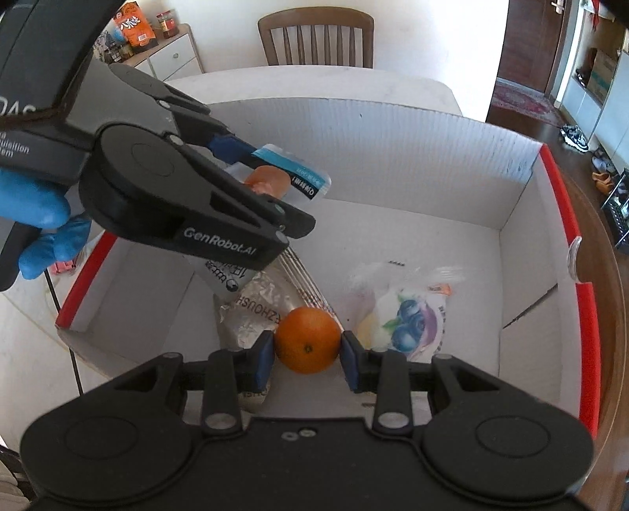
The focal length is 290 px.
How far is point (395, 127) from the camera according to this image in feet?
0.632

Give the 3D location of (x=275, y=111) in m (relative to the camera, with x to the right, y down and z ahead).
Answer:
(-0.026, -0.125, 0.208)

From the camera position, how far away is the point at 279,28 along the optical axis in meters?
0.852

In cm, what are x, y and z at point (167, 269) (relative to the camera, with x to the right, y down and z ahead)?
(-11.2, 0.0, 21.4)

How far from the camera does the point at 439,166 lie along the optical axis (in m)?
0.208

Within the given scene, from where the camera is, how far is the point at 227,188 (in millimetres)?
114

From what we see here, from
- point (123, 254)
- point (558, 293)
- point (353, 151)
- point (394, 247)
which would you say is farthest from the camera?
point (394, 247)

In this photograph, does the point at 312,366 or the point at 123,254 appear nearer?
the point at 312,366

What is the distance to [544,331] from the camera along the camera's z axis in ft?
0.422

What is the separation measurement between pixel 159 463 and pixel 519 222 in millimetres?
263

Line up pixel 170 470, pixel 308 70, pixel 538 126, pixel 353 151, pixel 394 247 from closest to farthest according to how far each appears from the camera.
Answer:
1. pixel 170 470
2. pixel 353 151
3. pixel 394 247
4. pixel 308 70
5. pixel 538 126

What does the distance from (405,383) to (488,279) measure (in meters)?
0.197

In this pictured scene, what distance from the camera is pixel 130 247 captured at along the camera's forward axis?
0.169m

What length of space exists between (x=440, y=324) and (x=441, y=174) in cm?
12.7

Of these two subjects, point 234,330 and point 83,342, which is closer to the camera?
point 83,342

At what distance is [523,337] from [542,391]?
5.0 cm

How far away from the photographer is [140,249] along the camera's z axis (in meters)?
0.178

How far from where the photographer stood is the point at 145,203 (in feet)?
0.243

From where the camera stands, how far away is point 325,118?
0.667 feet

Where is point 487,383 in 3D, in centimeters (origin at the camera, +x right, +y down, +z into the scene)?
(4.9, 3.2, 6.5)

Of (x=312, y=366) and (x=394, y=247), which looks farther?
(x=394, y=247)

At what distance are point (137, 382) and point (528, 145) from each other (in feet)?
0.845

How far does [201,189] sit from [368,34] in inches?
40.84
